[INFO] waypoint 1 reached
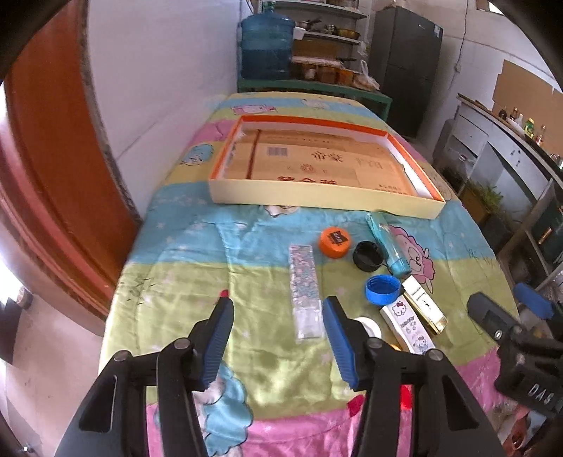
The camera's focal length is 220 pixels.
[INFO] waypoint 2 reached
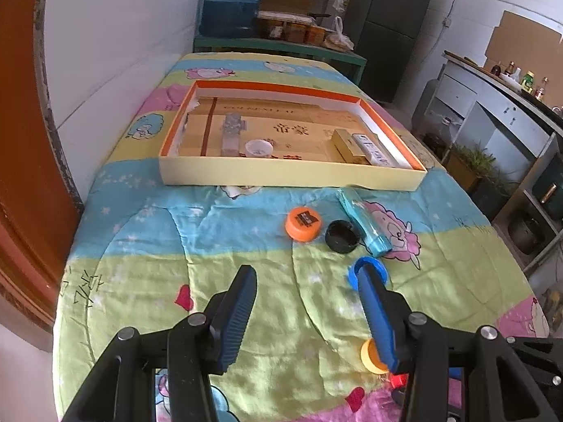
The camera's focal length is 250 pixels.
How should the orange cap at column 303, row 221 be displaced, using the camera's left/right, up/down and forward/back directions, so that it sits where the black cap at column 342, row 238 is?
1.3 in to the right, 0.6 in down, 0.1 in forward

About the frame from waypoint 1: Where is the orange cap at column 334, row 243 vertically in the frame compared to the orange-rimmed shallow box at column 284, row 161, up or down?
down

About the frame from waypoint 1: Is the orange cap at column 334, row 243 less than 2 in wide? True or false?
true

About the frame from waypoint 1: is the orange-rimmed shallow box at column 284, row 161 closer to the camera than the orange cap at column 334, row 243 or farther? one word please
farther

